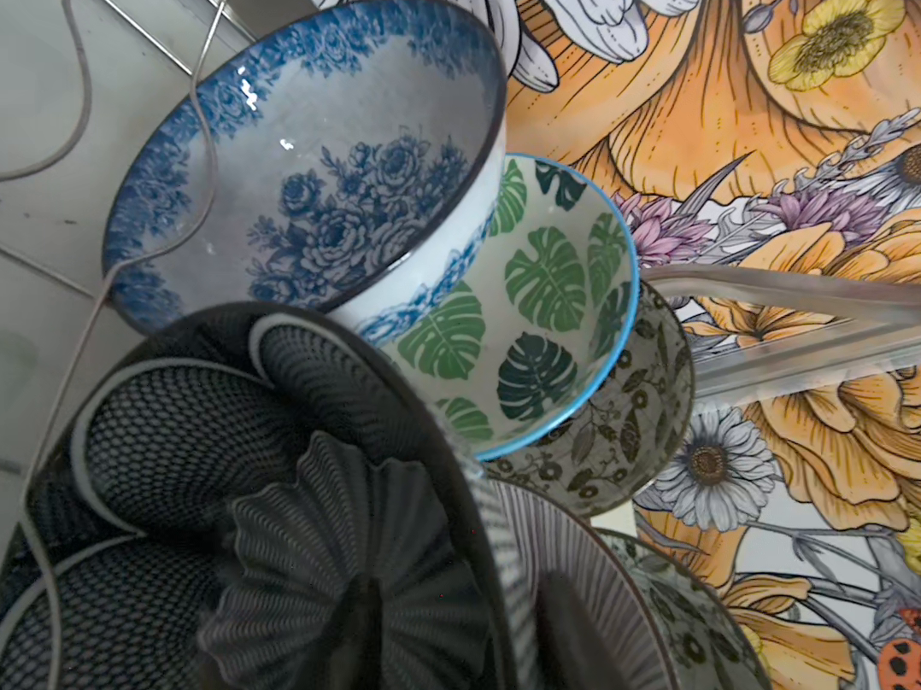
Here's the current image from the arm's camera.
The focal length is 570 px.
In image terms, is the leaf bowl @ column 509, row 355 left of the end effector?
(A) Yes
(B) No
B
What's the camera depth reading for the leaf bowl @ column 509, row 355?
(A) 44.7 cm
(B) 23.6 cm
B
Robot self-check: advance 8.6 cm in gripper direction; still short of the blue floral bowl @ column 355, row 113?
(A) Yes
(B) No
A
You're trying to reach the blue floral bowl @ column 355, row 113. Move left or right?
(A) right
(B) left
B
Based on the wrist camera, what up or down move of the end effector aligns it with the blue floral bowl @ column 355, row 113?
(A) up: 4.5 cm
(B) down: 4.5 cm
A
